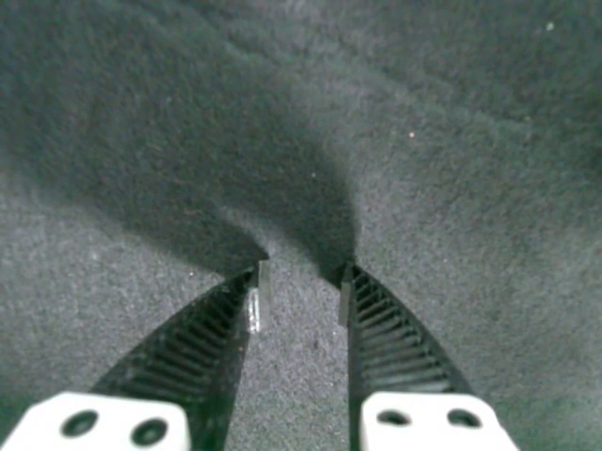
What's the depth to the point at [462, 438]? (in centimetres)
Around 6.8 centimetres.
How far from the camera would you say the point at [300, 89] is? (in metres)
Around 0.097 metres.
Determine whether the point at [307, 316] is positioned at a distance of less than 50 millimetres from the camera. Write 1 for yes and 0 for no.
0
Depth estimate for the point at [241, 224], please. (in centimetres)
Around 11.4 centimetres.
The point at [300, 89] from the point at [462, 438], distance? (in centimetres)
Around 7.5 centimetres.
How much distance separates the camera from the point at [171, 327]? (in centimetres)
Around 9.6 centimetres.
